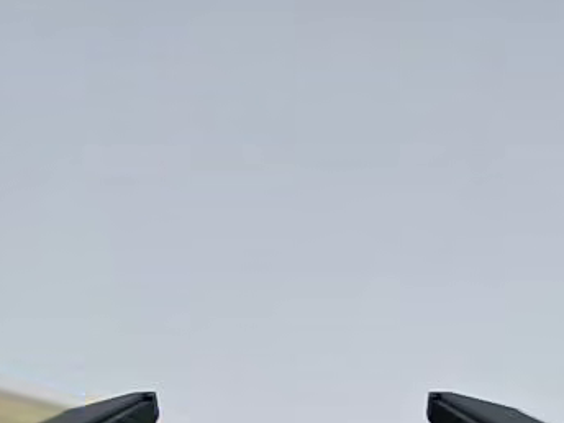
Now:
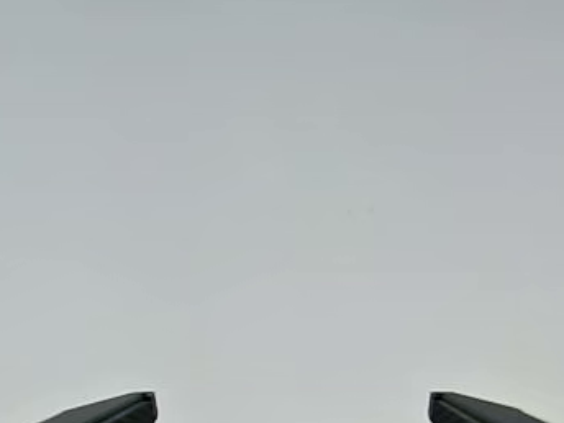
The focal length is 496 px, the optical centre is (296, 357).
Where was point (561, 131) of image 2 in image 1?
out of view
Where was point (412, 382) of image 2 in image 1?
out of view
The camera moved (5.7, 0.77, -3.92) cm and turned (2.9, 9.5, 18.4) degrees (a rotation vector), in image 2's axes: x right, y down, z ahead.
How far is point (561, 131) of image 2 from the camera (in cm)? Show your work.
Same point in image 1: out of view, so can't triangulate
Depth ≈ 61.6 cm
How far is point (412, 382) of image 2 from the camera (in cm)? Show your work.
Same point in image 1: out of view, so can't triangulate
Depth ≈ 66.9 cm
